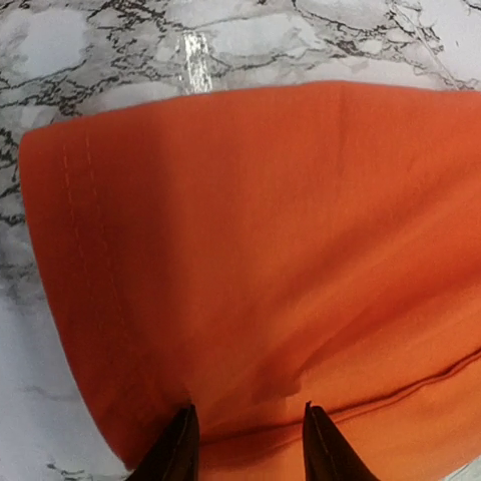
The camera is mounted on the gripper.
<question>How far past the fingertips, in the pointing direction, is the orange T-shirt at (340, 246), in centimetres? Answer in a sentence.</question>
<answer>In the pointing direction, the distance still to close between the jaws and the orange T-shirt at (340, 246) is 3.0 cm.</answer>
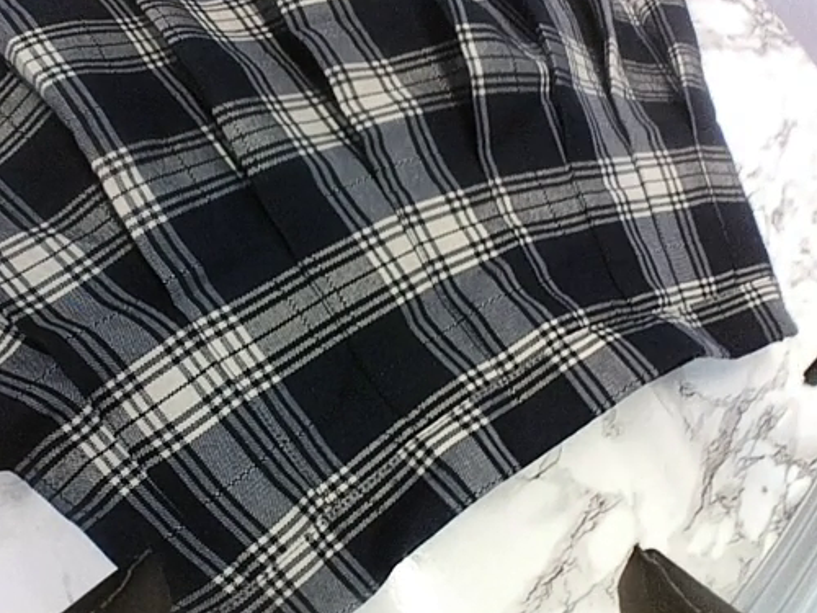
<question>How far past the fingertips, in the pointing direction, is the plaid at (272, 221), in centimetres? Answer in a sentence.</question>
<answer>In the pointing direction, the distance still to close between the jaws and the plaid at (272, 221) is 16.8 cm.</answer>
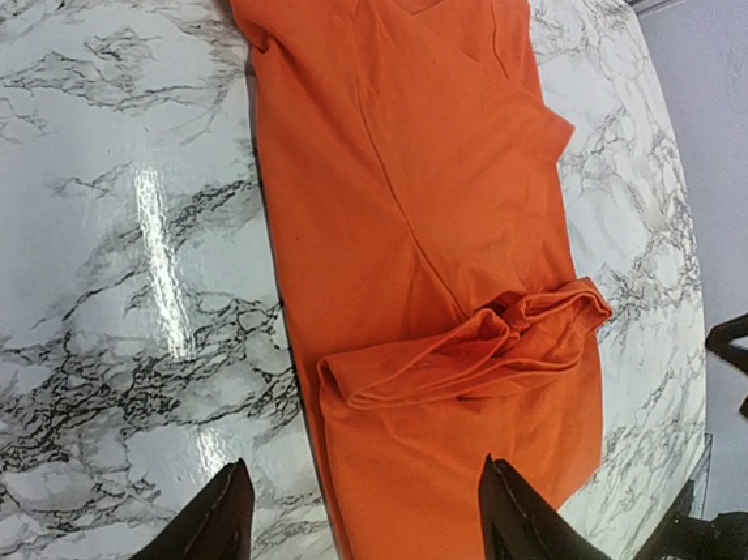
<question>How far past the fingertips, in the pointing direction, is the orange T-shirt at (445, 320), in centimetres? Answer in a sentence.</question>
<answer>In the pointing direction, the distance still to close between the jaws and the orange T-shirt at (445, 320) is 12.2 cm.</answer>
